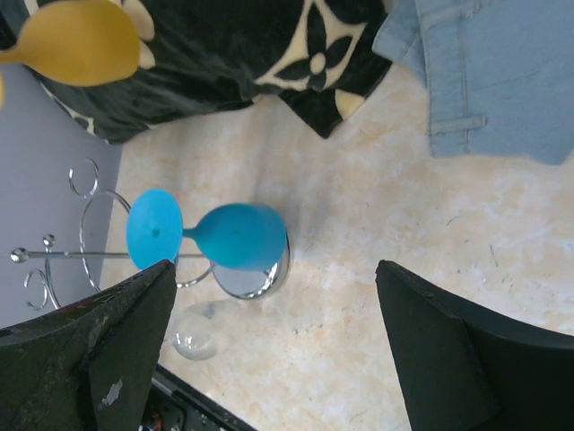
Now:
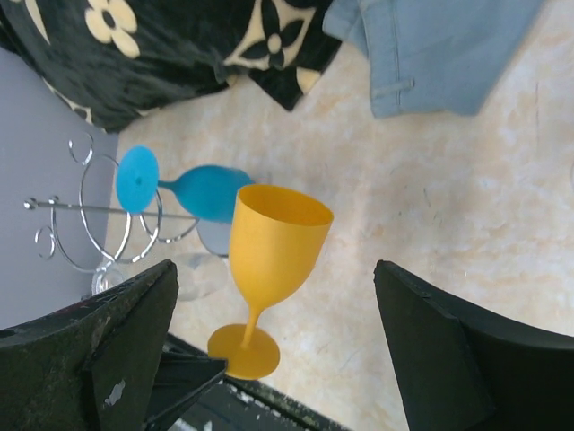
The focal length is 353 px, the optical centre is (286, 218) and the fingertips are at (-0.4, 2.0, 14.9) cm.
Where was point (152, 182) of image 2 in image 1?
[173, 233]
